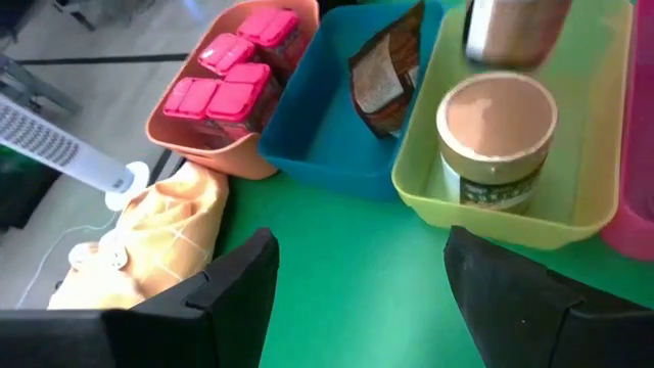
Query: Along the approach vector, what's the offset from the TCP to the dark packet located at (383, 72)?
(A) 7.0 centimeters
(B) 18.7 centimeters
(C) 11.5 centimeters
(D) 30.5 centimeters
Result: B
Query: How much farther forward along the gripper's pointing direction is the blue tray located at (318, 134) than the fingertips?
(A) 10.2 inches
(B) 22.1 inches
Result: A
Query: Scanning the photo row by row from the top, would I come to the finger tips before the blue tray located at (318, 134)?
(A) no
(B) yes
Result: A
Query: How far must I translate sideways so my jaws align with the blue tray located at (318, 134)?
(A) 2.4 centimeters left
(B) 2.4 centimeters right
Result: A
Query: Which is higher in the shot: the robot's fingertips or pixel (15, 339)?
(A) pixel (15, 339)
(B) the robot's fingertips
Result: B
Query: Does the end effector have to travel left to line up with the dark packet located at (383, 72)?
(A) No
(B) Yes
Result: A
